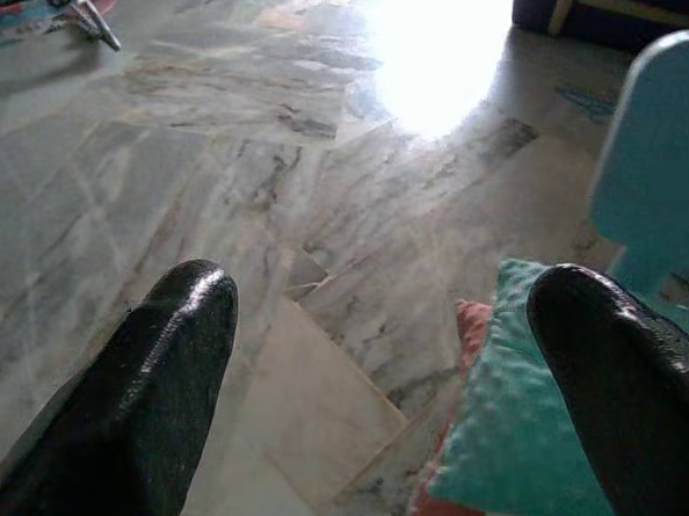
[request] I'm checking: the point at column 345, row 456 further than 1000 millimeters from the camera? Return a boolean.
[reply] false
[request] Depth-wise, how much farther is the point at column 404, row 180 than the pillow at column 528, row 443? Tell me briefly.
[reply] It's 839 millimeters deeper.
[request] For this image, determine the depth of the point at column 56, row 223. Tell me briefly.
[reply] Somewhere near 1074 millimeters.
